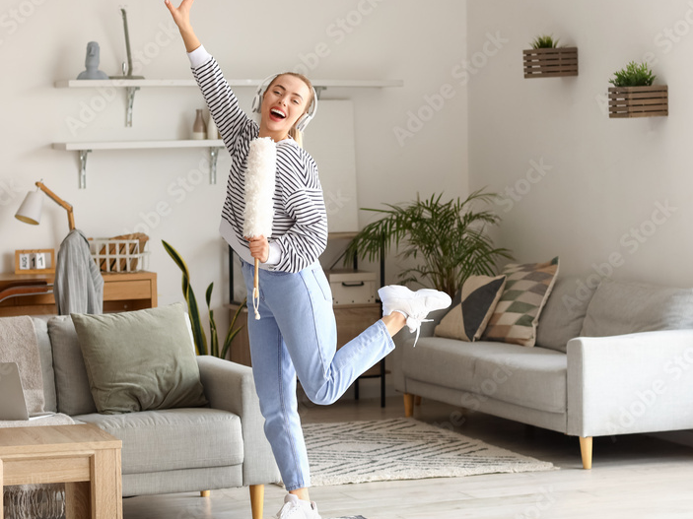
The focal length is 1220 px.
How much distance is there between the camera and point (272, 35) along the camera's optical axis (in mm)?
6821

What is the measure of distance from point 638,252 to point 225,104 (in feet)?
8.90

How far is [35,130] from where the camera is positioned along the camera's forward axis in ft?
21.0

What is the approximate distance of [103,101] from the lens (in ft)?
21.4

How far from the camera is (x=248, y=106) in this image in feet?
22.4

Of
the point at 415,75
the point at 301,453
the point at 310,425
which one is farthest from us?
the point at 415,75

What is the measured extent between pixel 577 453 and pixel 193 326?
2.24 metres

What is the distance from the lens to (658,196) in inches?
224

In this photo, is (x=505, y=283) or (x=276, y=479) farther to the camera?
(x=505, y=283)

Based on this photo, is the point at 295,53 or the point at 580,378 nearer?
the point at 580,378

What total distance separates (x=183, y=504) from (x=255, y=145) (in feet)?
5.20

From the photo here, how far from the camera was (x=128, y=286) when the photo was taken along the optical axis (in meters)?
6.11

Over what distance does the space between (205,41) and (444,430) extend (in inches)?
98.6

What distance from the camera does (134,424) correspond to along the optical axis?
13.5ft

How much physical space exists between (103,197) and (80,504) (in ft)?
9.57

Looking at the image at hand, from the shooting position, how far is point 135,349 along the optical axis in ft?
14.6

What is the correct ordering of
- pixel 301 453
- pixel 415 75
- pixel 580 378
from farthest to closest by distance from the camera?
pixel 415 75, pixel 580 378, pixel 301 453

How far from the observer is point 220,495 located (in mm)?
4715

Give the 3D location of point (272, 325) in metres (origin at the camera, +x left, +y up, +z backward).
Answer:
(0.24, -0.21, -3.94)

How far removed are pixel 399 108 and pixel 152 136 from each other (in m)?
1.49

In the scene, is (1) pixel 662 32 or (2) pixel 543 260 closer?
(1) pixel 662 32

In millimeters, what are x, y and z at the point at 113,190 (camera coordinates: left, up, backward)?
(1244, 369, -6551)

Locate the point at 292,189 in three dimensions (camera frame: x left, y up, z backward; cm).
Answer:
(17, 22, -377)
